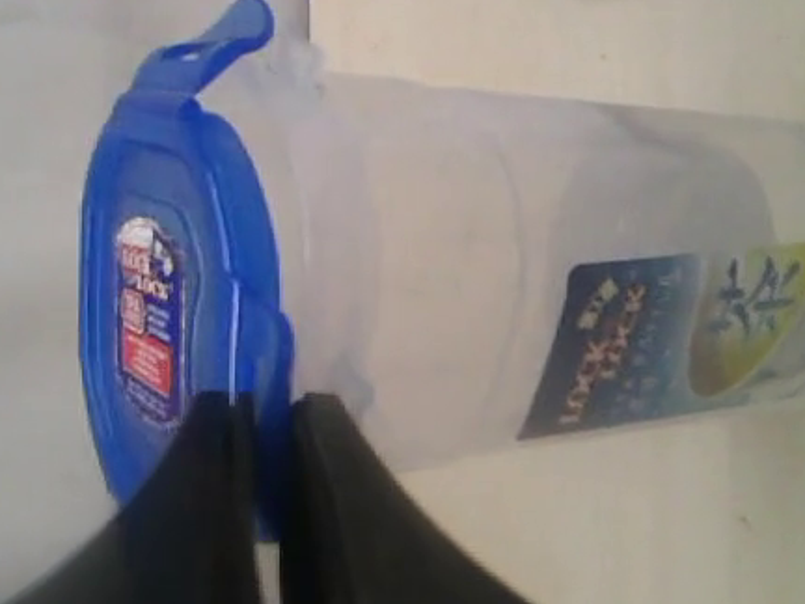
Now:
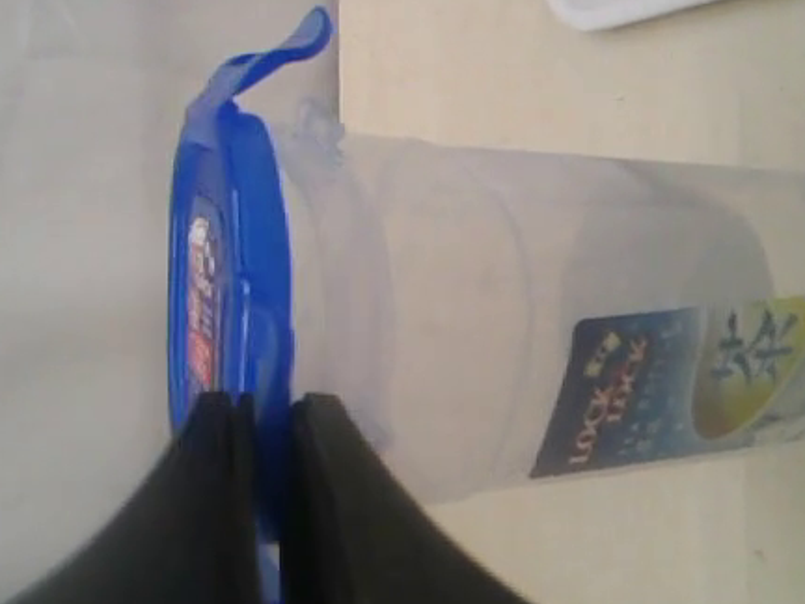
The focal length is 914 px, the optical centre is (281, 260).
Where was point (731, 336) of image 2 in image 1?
[731, 285]
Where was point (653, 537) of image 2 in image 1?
[637, 507]
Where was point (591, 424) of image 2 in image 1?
[584, 380]
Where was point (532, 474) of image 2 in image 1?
[519, 436]
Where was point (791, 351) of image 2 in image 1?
[791, 302]
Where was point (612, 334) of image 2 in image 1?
[608, 281]
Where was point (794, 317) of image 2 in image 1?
[796, 266]
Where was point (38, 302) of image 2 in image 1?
[0, 279]
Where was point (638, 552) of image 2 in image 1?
[621, 523]
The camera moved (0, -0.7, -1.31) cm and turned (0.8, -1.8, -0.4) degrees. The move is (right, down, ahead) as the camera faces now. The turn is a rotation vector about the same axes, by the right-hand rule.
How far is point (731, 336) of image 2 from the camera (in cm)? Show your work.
Same point in image 1: (731, 285)
Lens distortion: small
Corrected for the turn = (731, 285) rotated by (-0.8, 1.8, 0.4) degrees = (767, 302)
Parallax in x = 767 − 731 = 36 px
Pixels from centre = 767 − 281 = 486 px
Depth = (focal length × move right − pixels from centre × move ahead) / parallax = (914 × 0 − 486 × (-1.31)) / 36 = (0 − (-636.66)) / 36 = 636.66 / 36 = 17.7 cm
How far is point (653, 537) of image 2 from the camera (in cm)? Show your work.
Same point in image 1: (637, 507)
Lens distortion: small
Corrected for the turn = (637, 507) rotated by (-0.8, 1.8, 0.4) degrees = (670, 527)
Parallax in x = 670 − 653 = 17 px
Pixels from centre = 670 − 281 = 389 px
Depth = (focal length × move right − pixels from centre × move ahead) / parallax = (914 × 0 − 389 × (-1.31)) / 17 = (0 − (-509.59)) / 17 = 509.59 / 17 = 30.0 cm
